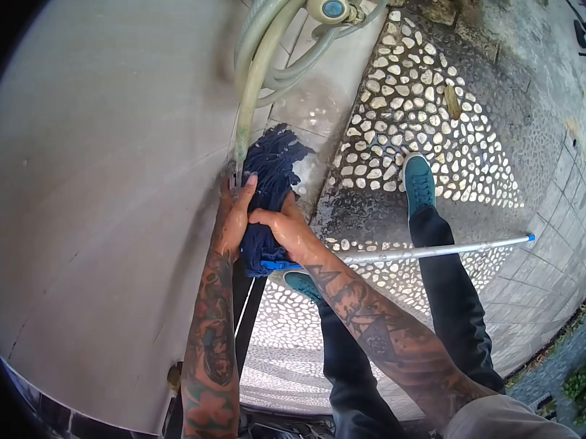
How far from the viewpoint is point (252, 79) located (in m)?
0.188

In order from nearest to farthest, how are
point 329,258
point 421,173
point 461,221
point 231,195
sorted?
point 329,258 < point 231,195 < point 421,173 < point 461,221

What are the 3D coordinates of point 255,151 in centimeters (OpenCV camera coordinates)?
(-7.7, -13.4, 42.6)

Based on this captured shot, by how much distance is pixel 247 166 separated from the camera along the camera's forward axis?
40.6 cm

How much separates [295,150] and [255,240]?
0.232 m

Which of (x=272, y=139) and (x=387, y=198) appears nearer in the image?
(x=272, y=139)

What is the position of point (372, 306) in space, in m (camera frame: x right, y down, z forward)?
(0.101, 0.114, 0.265)

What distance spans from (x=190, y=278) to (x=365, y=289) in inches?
12.92

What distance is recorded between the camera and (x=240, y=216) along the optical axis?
0.344 m

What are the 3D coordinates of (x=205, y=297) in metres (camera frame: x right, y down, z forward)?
(-0.127, 0.110, 0.290)

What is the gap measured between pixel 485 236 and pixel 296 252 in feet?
2.773

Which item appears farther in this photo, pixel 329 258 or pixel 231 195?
pixel 231 195

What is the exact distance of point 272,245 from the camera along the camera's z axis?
333 mm

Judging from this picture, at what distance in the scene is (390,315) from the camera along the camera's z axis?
24.9 centimetres

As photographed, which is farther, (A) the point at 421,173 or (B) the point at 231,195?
(A) the point at 421,173

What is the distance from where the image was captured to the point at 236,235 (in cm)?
34.7

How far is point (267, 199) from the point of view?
1.242ft

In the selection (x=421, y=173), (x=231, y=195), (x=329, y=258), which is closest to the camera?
(x=329, y=258)

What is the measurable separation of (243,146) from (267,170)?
165mm

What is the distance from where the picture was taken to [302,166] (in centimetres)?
71.6

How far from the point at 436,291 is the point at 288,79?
580 millimetres

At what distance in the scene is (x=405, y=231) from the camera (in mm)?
728

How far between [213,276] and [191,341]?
103 mm
